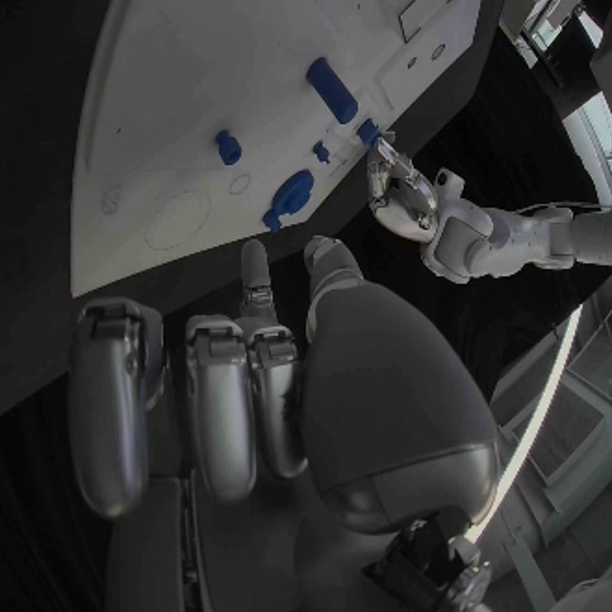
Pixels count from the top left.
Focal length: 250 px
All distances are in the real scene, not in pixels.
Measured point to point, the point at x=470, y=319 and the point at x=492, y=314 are 16.8 cm apart.
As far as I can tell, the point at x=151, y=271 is 22.7 cm from the camera.
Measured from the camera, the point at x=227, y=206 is 23.2 cm away.
